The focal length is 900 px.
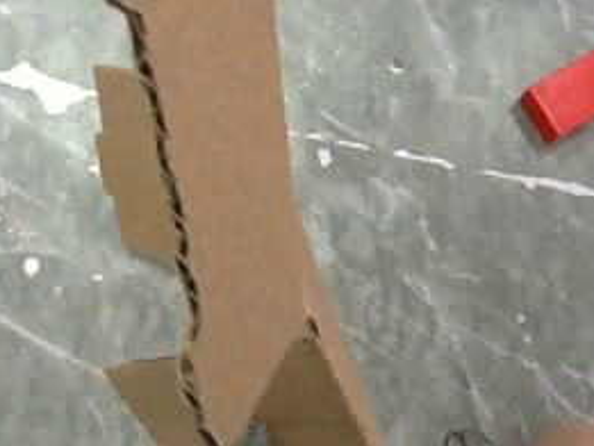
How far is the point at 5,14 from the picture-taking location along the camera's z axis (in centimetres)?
43.6

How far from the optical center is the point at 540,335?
0.423m

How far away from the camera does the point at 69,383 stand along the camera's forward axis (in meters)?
0.398

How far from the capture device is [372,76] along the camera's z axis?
446mm

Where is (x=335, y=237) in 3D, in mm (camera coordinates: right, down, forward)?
(19, 8, 425)

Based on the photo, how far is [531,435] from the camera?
410 mm

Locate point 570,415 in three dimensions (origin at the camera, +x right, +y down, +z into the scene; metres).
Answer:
(0.132, 0.092, 0.415)

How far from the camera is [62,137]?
1.393 feet

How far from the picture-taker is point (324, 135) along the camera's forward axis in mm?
437

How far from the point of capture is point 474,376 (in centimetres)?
41.5

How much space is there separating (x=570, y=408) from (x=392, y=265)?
0.111 meters

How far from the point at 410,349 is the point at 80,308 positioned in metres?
0.150

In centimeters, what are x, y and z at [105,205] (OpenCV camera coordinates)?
(-8.5, -0.6, 41.8)

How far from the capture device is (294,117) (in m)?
0.437

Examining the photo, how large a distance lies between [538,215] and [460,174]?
0.044m
